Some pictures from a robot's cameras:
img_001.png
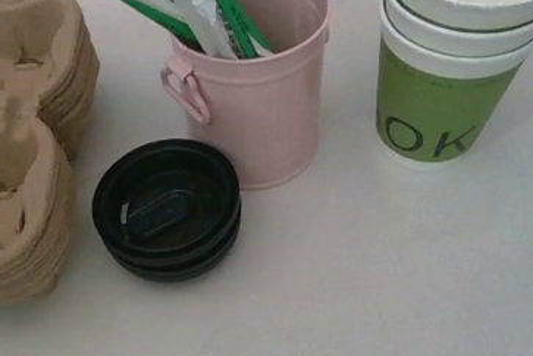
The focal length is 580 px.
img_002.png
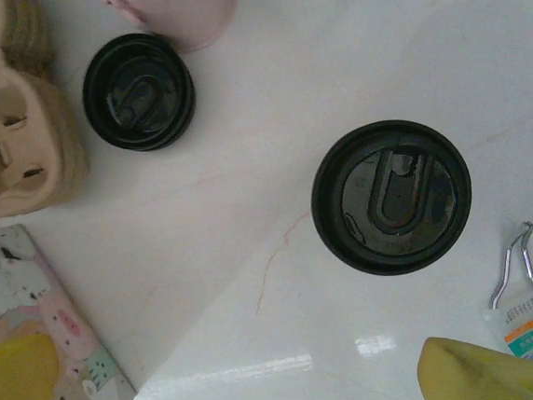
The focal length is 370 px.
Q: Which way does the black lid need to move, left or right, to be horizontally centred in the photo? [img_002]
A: Left.
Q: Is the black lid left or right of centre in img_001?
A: Left.
